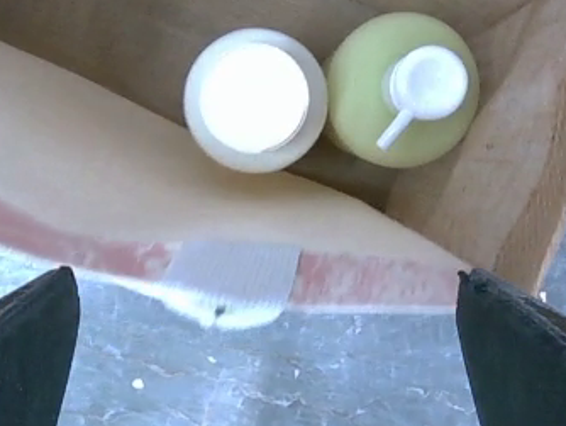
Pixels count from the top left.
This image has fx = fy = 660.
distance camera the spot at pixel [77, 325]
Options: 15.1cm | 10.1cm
15.1cm
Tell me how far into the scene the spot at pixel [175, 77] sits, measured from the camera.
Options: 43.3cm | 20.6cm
43.3cm
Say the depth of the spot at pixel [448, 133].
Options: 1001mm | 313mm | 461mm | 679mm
313mm
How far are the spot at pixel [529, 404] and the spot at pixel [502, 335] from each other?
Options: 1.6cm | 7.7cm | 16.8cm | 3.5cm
1.6cm
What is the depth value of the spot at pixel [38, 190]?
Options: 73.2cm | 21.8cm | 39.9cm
21.8cm
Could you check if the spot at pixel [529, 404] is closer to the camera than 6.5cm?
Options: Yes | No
No
